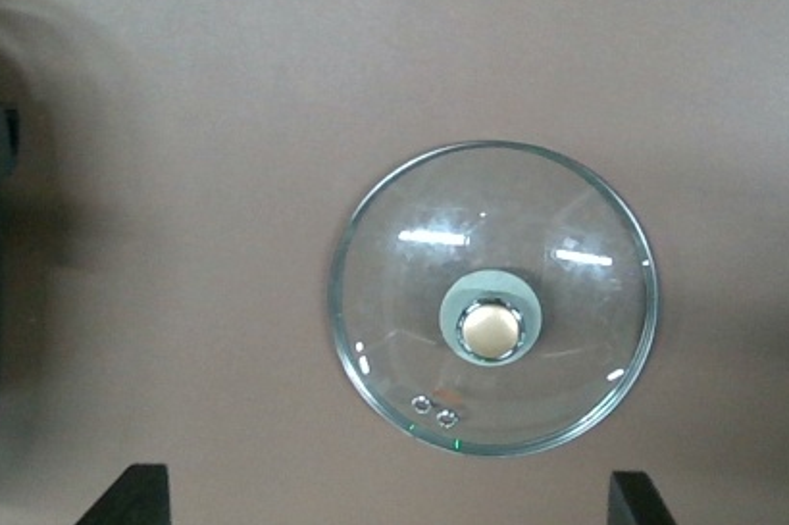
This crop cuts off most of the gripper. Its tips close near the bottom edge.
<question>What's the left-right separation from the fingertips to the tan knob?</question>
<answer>4.4 centimetres to the right</answer>
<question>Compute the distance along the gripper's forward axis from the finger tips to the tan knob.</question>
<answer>approx. 32.3 centimetres</answer>
